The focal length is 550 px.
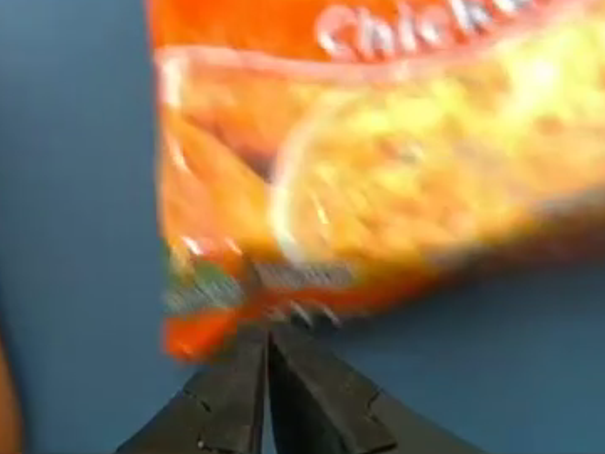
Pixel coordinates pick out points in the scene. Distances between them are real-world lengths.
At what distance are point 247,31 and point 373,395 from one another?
0.075 metres

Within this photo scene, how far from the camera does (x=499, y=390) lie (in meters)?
0.121

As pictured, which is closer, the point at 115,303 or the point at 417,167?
the point at 417,167

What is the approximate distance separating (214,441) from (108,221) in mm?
99

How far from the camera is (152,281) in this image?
0.454 feet

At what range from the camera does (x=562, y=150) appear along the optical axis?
9.8 centimetres

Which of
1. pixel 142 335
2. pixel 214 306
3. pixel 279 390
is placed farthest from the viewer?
pixel 142 335

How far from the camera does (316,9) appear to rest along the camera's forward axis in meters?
0.110

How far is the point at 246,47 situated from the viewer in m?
0.110

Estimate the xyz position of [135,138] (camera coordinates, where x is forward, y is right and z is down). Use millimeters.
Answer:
(149, -47, -25)

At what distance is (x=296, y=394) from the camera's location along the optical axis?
3.13 inches

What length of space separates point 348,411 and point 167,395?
2.96 inches

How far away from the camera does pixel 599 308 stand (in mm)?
122

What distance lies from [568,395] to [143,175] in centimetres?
11.2

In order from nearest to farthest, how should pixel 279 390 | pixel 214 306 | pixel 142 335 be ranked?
1. pixel 279 390
2. pixel 214 306
3. pixel 142 335

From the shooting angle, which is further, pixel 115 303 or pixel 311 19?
pixel 115 303

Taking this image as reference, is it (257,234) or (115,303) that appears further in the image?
(115,303)

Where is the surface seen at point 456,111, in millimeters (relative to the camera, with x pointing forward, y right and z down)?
(102, 26, -20)

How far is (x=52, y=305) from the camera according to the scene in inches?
5.54

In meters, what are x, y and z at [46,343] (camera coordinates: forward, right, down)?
(0.138, -0.070, 0.032)

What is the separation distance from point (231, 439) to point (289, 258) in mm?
45

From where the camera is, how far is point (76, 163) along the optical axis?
150 millimetres

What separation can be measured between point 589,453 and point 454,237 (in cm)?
5.6
